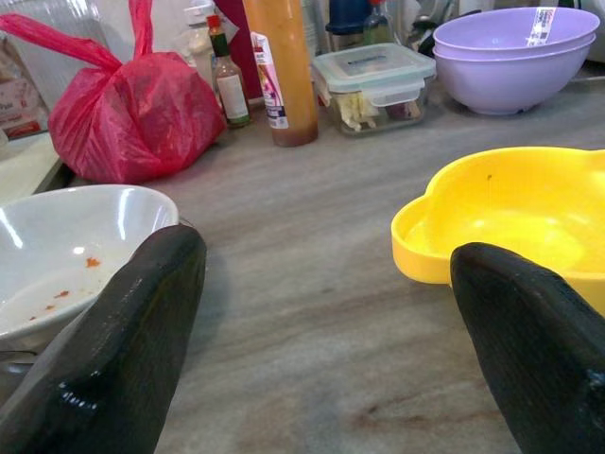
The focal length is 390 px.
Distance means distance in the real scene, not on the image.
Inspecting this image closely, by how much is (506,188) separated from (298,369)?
0.15 meters

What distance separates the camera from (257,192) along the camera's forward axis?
34.9 centimetres

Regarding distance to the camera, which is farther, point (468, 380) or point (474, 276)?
point (468, 380)

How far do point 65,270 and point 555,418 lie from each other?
0.27 m

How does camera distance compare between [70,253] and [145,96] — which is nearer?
[70,253]

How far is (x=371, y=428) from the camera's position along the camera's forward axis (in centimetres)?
15.6

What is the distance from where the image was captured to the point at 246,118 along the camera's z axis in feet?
1.59

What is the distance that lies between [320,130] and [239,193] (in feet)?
0.47

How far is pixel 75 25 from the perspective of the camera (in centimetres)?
54.2

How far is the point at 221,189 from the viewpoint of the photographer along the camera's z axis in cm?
36.4

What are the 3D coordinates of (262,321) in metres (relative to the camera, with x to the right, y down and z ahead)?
(-0.024, 0.053, 0.214)

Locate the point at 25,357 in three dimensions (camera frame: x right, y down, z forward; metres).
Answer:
(-0.122, 0.058, 0.167)

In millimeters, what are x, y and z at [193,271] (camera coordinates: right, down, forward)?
(-26, 11, 89)

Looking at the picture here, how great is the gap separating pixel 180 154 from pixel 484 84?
0.30 m

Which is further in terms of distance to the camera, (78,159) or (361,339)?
(78,159)

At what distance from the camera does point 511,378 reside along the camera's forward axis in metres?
0.07

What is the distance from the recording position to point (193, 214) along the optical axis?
0.34 meters

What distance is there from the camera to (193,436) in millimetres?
165

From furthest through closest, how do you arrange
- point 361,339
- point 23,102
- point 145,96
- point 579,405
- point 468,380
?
1. point 23,102
2. point 145,96
3. point 361,339
4. point 468,380
5. point 579,405

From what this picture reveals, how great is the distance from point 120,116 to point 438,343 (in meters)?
0.34

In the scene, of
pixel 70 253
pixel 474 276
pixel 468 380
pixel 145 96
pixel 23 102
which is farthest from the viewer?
pixel 23 102

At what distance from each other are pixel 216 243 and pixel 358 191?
0.12m

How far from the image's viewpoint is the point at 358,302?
0.700 feet
